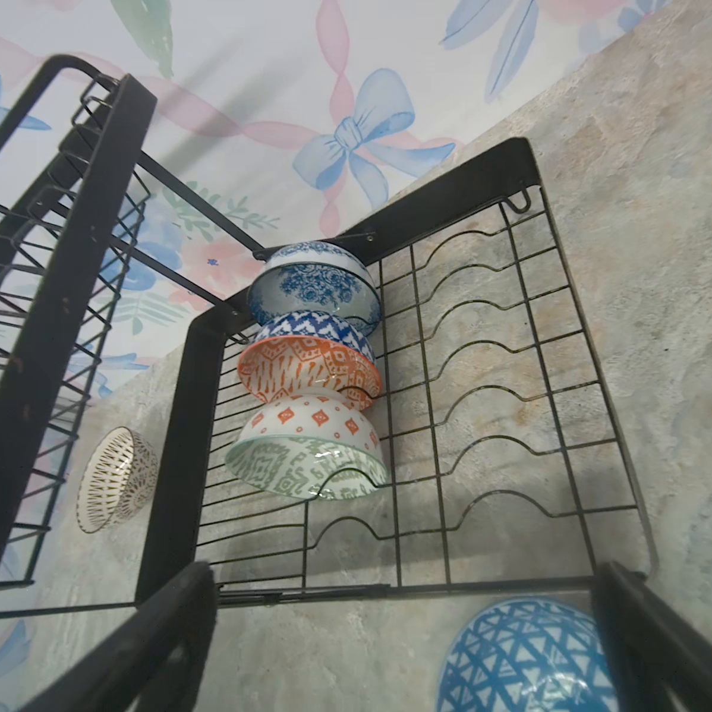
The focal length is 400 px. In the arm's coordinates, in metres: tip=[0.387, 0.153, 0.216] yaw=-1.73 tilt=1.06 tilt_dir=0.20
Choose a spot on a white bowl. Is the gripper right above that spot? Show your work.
White bowl: at (286, 434)
Spot straight below the gripper: (572, 584)
Error right in the picture ≈ -0.134 m
Error up in the picture ≈ 0.080 m
Picture right, in the arm's axes = (cos(yaw), sin(yaw)) = (cos(-1.73), sin(-1.73)) = (-0.159, -0.987)
Picture up, in the arm's axes = (-sin(yaw), cos(yaw)) = (0.987, -0.159)
Move = error right × picture right + error up × picture up = -0.134 × (-0.159, -0.987) + 0.080 × (0.987, -0.159) = (0.100, 0.120) m
Goal = tip + move = (0.387, 0.153) + (0.100, 0.120) = (0.487, 0.273) m
Length of the move = √(0.100² + 0.120²) = 0.156 m
Lined up (within 0.02 m)? 0.156 ≥ 0.02, so no
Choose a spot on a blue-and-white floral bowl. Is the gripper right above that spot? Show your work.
Blue-and-white floral bowl: at (294, 290)
Spot straight below the gripper: (572, 584)
Error right in the picture ≈ -0.195 m
Error up in the picture ≈ 0.235 m
Picture right, in the arm's axes = (cos(yaw), sin(yaw)) = (cos(-1.73), sin(-1.73)) = (-0.159, -0.987)
Picture up, in the arm's axes = (-sin(yaw), cos(yaw)) = (0.987, -0.159)
Move = error right × picture right + error up × picture up = -0.195 × (-0.159, -0.987) + 0.235 × (0.987, -0.159) = (0.263, 0.155) m
Goal = tip + move = (0.387, 0.153) + (0.263, 0.155) = (0.650, 0.308) m
Length of the move = √(0.263² + 0.155²) = 0.305 m
Lined up (within 0.02 m)? 0.305 ≥ 0.02, so no
